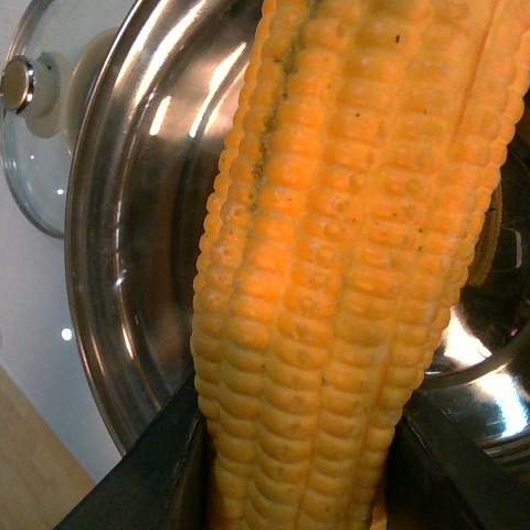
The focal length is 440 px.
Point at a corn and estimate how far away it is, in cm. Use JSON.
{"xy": [379, 113], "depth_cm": 6.3}
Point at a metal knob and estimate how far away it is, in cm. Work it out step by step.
Position in the image: (28, 83)
Endpoints: (25, 116), (33, 59)
Size in the image = sqrt((33 - 25)**2 + (116 - 59)**2) = 58 px
Real size ~ 4.2 cm
Depth = focal length * real size / size in the image = 440 * 4.2 / 58 = 31.9 cm
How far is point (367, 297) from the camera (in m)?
0.067
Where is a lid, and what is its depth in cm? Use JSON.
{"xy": [62, 41], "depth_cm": 39.3}
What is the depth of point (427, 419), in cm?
7.2
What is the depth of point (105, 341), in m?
0.188
